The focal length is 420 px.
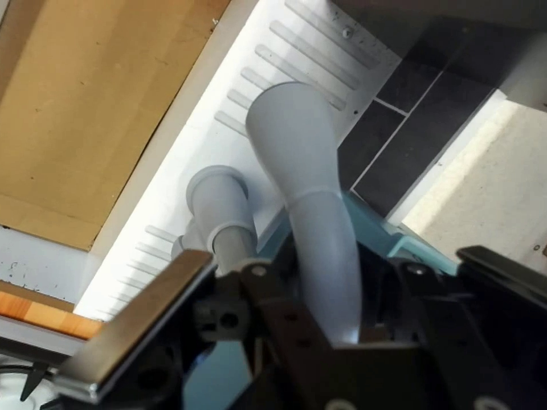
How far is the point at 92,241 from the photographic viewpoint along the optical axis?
0.438 m

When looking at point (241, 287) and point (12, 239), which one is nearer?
point (241, 287)

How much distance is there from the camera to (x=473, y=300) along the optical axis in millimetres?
114

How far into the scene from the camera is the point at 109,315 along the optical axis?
372 mm

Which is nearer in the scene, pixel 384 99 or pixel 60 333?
pixel 384 99

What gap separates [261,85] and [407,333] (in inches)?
9.68

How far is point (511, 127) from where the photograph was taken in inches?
44.24

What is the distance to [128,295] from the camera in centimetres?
36.9

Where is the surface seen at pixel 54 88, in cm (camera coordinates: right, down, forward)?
(-19.1, -10.2, 35.5)

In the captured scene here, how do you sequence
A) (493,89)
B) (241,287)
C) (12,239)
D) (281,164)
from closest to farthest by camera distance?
(241,287), (281,164), (493,89), (12,239)

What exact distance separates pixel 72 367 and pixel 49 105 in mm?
342

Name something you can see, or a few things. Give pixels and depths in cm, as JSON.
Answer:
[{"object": "spout", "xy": [299, 150], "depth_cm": 16.1}]

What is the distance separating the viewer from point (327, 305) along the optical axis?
0.332 feet

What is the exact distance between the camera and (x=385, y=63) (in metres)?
0.324

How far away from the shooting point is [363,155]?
1.029 ft

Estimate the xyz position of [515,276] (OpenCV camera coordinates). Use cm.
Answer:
(6.5, 1.9, 11.7)

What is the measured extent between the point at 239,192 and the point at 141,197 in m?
0.080

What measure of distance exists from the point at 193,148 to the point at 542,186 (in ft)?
4.052
